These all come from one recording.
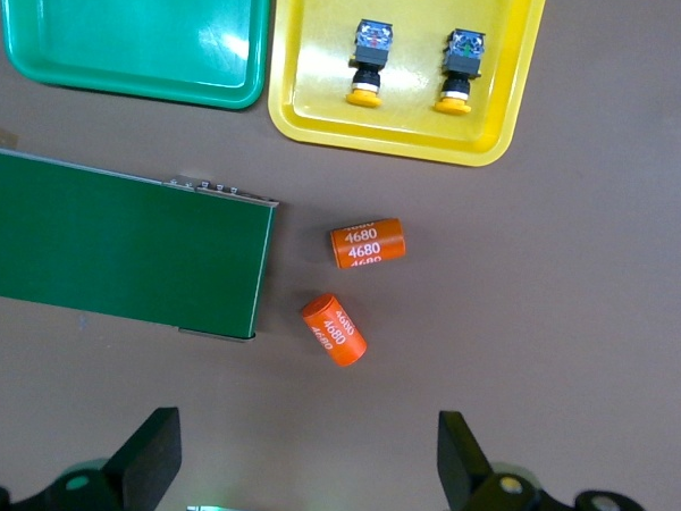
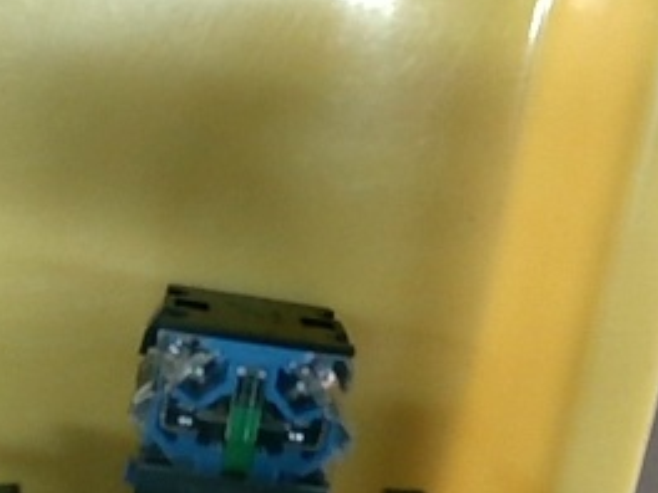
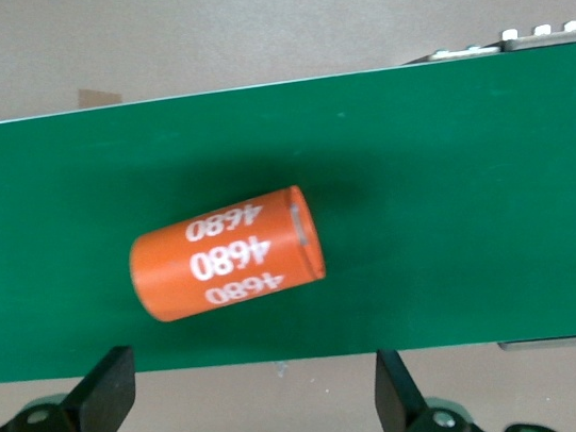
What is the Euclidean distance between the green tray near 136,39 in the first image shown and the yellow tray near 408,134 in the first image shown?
304 millimeters.
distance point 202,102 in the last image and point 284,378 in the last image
223 millimeters.
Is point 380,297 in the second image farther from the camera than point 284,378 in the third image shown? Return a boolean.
False
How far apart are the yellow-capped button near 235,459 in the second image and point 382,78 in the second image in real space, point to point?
73 millimeters.
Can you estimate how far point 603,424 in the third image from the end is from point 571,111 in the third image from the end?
443 millimeters.
